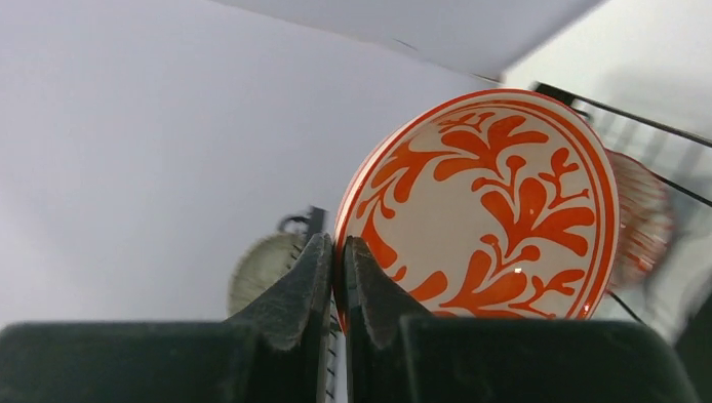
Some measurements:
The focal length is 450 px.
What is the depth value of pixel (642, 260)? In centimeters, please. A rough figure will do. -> 32 cm
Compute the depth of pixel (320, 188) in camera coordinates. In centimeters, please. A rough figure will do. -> 71 cm
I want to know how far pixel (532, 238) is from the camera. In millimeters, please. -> 171 mm
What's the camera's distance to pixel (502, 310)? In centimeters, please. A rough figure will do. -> 17 cm
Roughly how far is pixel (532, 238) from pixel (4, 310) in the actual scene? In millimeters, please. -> 748 mm
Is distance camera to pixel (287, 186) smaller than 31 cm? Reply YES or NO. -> NO
